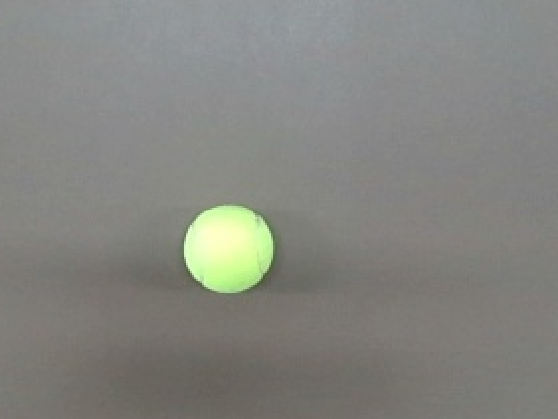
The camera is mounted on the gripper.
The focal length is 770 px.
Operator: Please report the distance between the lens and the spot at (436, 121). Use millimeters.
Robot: 579 millimeters
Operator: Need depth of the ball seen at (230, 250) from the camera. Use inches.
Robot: 21.4 inches
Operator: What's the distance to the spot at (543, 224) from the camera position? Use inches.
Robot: 23.4 inches
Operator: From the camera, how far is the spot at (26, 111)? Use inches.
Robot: 22.4 inches
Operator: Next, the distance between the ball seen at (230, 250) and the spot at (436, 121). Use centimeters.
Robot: 18.1 centimeters
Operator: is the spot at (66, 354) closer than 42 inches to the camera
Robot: yes
